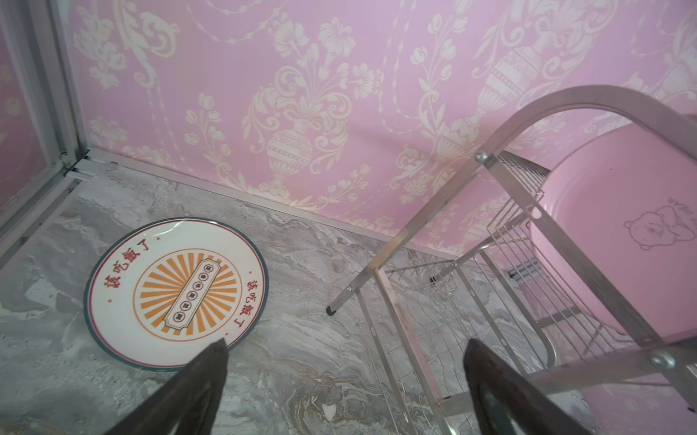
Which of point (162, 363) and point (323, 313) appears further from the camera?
point (323, 313)

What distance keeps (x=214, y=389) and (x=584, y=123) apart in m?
0.68

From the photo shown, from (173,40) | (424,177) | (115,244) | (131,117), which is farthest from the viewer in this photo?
(424,177)

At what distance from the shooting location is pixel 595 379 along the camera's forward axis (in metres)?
0.16

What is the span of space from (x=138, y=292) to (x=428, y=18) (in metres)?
0.51

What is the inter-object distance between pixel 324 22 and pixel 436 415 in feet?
1.50

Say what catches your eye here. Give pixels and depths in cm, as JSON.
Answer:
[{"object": "pink plate", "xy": [622, 244], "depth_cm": 26.2}, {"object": "chrome dish rack", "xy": [480, 156], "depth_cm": 21.8}, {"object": "orange sunburst", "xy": [176, 294], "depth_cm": 32.3}]

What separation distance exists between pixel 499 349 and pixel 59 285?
79.2cm

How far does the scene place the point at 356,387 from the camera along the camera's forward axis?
0.37 m

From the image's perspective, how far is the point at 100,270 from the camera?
28.4cm

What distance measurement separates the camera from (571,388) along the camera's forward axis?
17.0 cm

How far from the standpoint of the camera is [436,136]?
466 mm

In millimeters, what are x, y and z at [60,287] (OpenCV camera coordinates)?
(-323, 79, 276)

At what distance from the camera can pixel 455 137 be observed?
0.47 m

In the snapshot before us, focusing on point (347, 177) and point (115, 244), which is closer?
point (115, 244)

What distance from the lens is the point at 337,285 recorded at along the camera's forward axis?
1.529ft

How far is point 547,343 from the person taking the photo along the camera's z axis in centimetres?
42.7

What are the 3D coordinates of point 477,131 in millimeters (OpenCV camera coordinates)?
(251, -148, 466)
